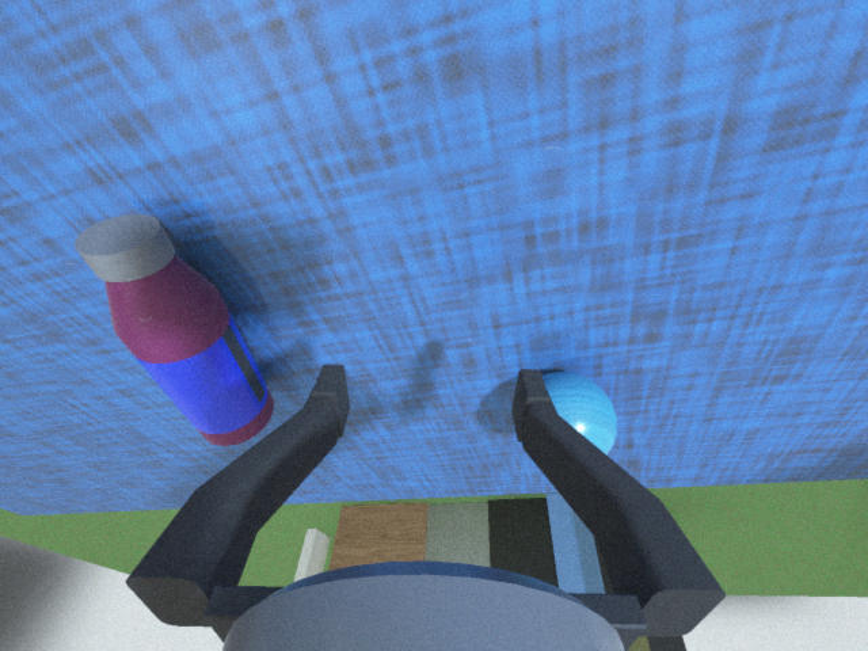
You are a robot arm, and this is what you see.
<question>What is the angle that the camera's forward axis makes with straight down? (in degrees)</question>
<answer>46</answer>
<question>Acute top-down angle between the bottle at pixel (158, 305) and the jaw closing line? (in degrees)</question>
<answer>90</answer>
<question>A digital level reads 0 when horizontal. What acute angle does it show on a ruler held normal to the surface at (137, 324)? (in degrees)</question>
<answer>69</answer>
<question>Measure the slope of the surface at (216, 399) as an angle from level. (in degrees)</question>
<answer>34</answer>
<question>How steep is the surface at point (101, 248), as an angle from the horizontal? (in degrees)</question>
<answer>89</answer>
